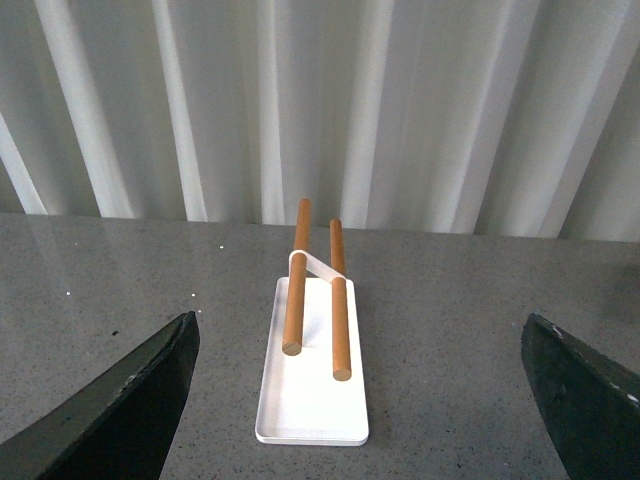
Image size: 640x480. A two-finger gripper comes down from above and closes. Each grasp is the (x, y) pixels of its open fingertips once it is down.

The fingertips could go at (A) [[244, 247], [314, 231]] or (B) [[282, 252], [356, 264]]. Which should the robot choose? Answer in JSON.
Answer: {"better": "B", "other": "off_balance"}

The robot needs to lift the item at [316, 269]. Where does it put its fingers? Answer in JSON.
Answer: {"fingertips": [[285, 264], [350, 269]]}

